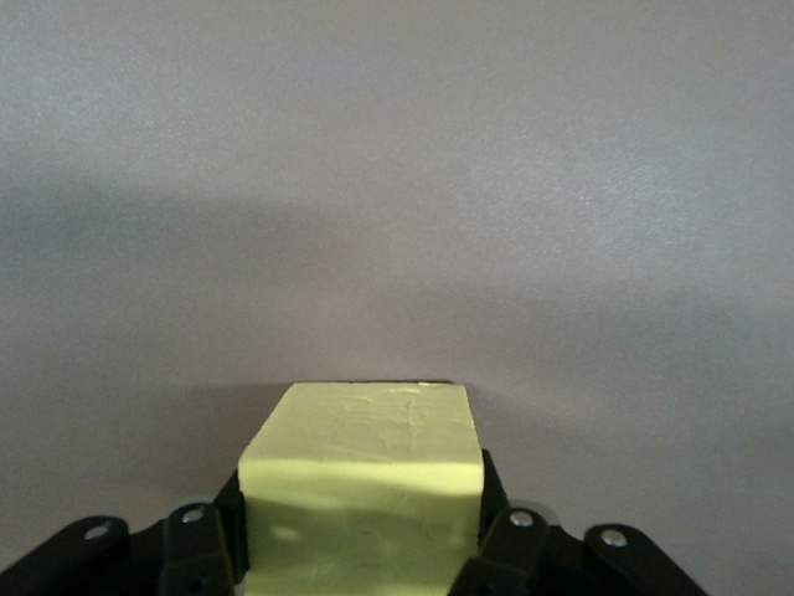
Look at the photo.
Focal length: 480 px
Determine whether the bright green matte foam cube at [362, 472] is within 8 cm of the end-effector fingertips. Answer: Yes
